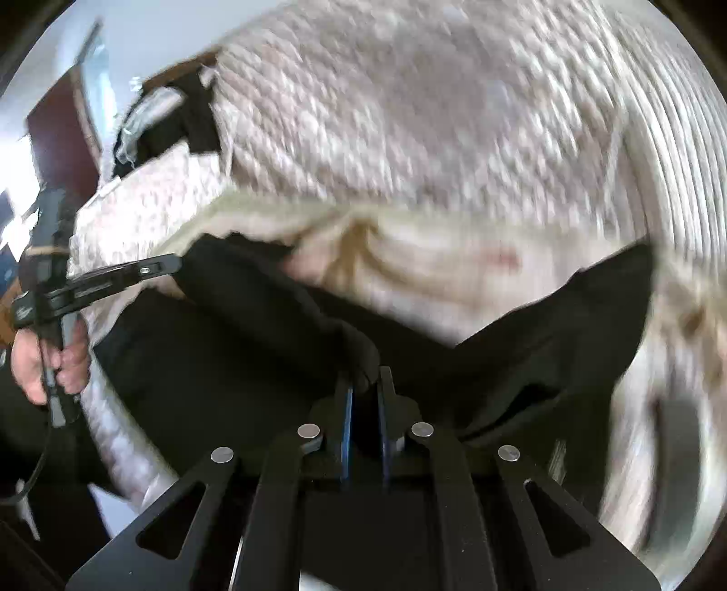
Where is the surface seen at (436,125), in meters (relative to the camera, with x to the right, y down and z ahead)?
(0.119, -0.286, 0.367)

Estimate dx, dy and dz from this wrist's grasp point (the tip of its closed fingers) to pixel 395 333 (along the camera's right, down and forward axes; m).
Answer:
(0.031, -0.009, 0.136)

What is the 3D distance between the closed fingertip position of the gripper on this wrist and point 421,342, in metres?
0.135

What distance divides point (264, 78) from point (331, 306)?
535mm

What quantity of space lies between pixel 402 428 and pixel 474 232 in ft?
1.187

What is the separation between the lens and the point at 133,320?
1.060 feet

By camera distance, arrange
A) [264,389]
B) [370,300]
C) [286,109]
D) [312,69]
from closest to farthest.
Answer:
1. [264,389]
2. [370,300]
3. [312,69]
4. [286,109]

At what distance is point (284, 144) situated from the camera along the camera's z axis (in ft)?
1.605

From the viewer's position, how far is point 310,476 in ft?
0.200

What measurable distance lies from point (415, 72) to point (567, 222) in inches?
13.81

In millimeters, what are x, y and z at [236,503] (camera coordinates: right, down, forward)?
(-32, 51, 53)

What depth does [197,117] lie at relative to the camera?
47.9 centimetres

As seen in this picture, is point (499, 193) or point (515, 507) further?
point (499, 193)

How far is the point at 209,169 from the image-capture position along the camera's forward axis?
0.537m

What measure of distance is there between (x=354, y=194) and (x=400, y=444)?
490 millimetres

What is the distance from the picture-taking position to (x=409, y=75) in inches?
13.10

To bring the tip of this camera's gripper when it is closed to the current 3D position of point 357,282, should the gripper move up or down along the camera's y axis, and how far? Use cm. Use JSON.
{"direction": "up", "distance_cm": 6.4}

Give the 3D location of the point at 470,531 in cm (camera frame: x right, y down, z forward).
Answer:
(2.2, 4.5, 3.9)

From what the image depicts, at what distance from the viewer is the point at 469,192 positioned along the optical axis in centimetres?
40.6

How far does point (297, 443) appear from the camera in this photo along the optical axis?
70mm

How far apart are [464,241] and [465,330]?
16.2cm

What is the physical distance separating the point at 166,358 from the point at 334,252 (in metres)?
0.259

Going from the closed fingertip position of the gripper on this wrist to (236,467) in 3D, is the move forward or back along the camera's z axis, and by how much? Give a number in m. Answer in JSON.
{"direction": "back", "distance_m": 0.068}

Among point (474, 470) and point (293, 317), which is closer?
point (474, 470)

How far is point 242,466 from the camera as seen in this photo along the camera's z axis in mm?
64

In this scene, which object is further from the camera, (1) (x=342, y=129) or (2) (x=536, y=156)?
(1) (x=342, y=129)

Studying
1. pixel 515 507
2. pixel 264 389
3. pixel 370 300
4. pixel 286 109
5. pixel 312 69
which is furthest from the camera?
pixel 286 109
